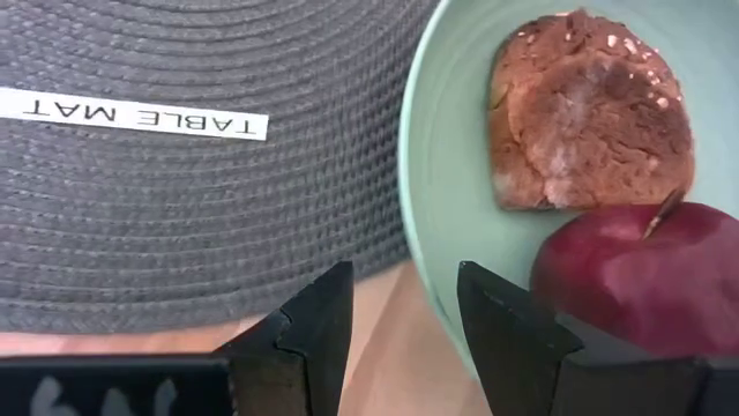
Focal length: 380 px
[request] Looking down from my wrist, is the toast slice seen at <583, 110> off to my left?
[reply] no
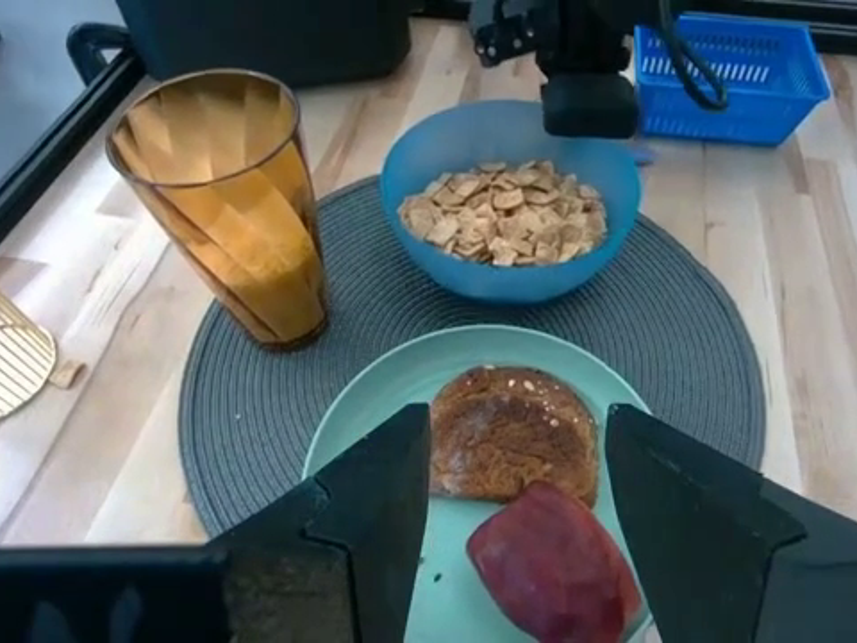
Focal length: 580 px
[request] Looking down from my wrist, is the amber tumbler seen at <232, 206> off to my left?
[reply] yes
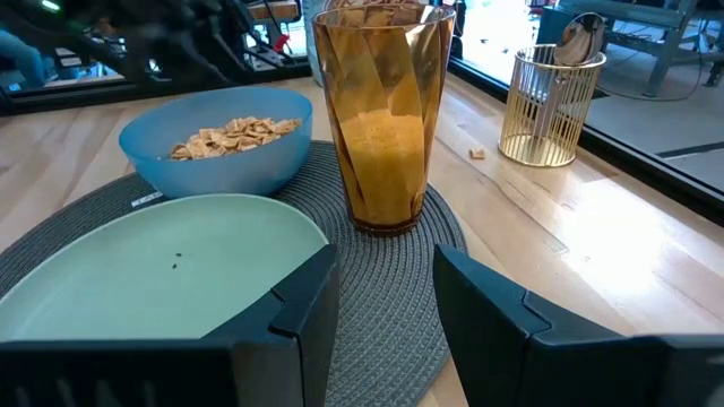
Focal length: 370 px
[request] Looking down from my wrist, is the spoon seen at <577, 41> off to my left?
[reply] no
